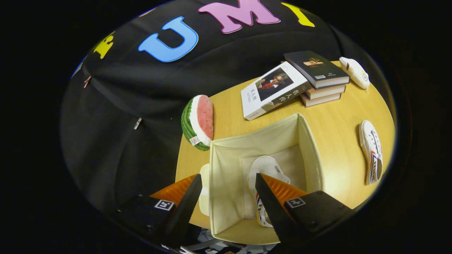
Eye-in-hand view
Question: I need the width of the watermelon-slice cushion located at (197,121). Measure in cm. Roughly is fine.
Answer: I'd put it at 14 cm.

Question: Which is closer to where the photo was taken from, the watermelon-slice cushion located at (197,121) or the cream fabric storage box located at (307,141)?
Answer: It looks like the cream fabric storage box is nearer.

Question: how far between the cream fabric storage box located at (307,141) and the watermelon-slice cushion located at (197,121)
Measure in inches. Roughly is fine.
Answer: Approximately 16 in.

